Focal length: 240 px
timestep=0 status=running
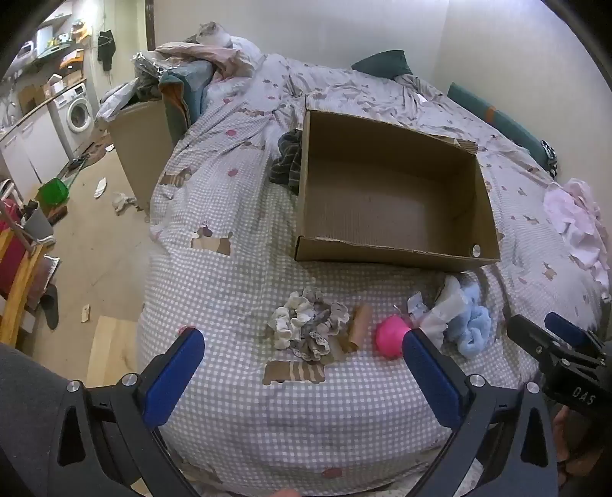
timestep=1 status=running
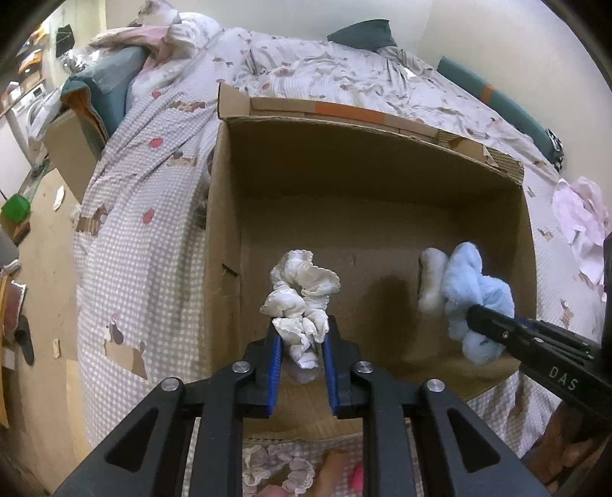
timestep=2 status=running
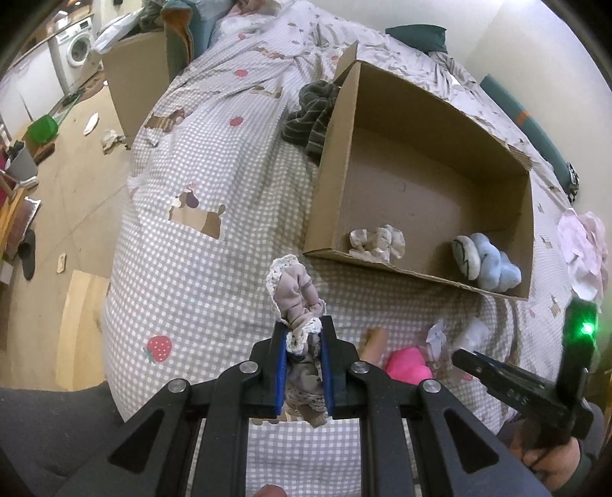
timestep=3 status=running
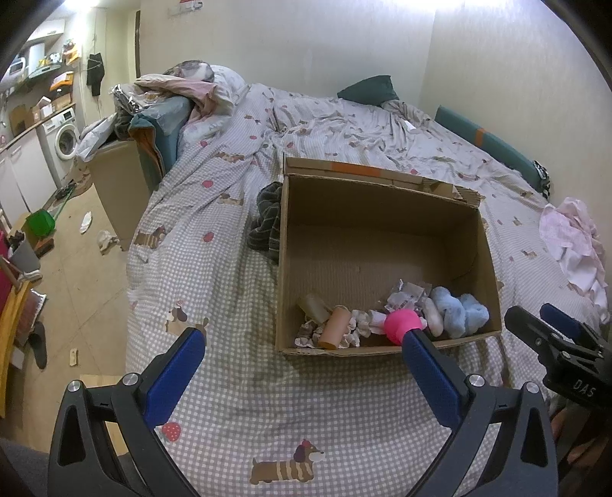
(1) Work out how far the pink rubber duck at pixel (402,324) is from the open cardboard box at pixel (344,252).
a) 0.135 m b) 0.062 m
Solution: a
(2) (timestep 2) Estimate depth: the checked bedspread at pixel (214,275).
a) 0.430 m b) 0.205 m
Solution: b
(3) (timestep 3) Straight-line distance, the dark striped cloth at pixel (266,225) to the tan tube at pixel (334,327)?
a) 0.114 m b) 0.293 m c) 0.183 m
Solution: c
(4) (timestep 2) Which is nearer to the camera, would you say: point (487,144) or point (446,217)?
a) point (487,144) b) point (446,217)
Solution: a
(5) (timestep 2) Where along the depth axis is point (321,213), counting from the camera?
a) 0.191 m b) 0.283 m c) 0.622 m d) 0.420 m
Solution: a
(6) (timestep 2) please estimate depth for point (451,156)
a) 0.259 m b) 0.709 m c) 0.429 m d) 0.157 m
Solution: a
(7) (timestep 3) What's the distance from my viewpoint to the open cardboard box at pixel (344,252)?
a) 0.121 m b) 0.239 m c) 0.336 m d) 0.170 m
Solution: c
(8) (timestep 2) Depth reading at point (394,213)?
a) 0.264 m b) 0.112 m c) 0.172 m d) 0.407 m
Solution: a
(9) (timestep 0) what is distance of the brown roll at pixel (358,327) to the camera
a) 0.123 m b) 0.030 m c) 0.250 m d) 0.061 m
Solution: c
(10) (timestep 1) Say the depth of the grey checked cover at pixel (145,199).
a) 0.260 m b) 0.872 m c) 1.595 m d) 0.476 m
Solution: a
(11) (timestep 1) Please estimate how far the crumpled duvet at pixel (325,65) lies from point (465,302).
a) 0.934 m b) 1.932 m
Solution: a
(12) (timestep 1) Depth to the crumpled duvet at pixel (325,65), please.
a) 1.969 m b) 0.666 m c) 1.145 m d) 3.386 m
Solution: b
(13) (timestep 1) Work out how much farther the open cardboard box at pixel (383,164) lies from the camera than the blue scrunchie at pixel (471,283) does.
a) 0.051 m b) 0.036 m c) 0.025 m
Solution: c
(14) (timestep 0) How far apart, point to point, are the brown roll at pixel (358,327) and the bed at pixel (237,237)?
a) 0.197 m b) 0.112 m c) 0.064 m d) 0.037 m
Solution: a
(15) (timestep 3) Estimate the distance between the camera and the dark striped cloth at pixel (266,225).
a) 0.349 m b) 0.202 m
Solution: a
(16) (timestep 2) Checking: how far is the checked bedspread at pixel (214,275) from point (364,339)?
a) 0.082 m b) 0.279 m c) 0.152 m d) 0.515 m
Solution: c
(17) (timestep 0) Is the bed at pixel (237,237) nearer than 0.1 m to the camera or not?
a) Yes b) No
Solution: b
